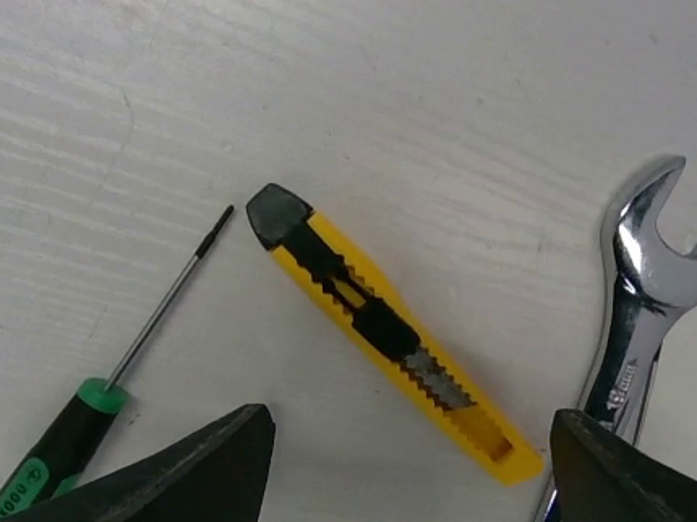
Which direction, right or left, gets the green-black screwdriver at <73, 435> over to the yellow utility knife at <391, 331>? right
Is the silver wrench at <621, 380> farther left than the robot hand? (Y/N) N
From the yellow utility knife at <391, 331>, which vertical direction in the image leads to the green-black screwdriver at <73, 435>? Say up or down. down
